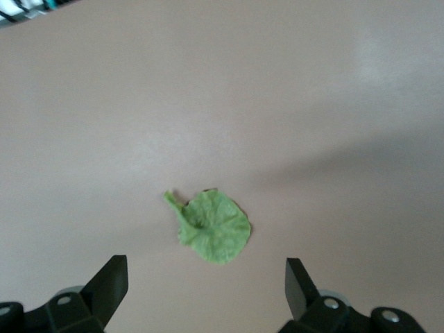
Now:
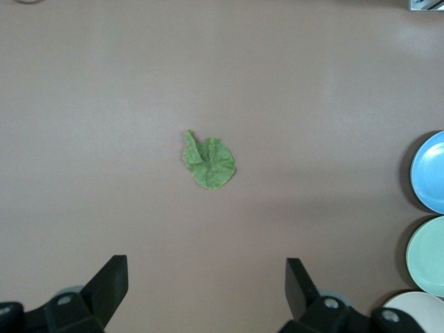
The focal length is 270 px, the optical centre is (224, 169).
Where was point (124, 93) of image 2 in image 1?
[70, 160]
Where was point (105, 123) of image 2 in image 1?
[60, 206]
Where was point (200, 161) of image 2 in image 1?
[195, 232]
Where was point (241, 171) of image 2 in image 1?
[261, 228]
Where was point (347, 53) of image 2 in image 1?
out of view
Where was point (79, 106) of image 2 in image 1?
[22, 193]
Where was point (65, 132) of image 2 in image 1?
[17, 229]
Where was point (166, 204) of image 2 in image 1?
[168, 295]
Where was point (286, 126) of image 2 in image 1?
[312, 144]
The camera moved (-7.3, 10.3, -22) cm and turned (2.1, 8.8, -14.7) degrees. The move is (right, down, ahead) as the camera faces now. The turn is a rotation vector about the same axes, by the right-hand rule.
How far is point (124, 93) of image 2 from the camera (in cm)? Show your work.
Same point in image 1: (70, 160)
Lens distortion: small
With the camera's turn undone = (70, 160) rotated by (-2.1, -8.8, 14.7) degrees = (18, 121)
Disparity in x = 18 - 124 = -106 px
Pixels from centre = 18 - 224 = -206 px
Depth = (focal length * move right - pixels from centre * move ahead) / disparity = (270 * (-7.3) - (-206) * (-22)) / (-106) = (-1971 - 4532) / (-106) = -6503 / (-106) = 61.3 cm
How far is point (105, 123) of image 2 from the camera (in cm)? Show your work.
Same point in image 1: (60, 206)
Lens distortion: small
With the camera's turn undone = (60, 206) rotated by (-2.1, -8.8, 14.7) degrees = (-10, 167)
Disparity in x = -10 - 105 = -115 px
Pixels from centre = -10 - 224 = -234 px
Depth = (focal length * move right - pixels from centre * move ahead) / disparity = (270 * (-7.3) - (-234) * (-22)) / (-115) = (-1971 - 5148) / (-115) = -7119 / (-115) = 61.9 cm
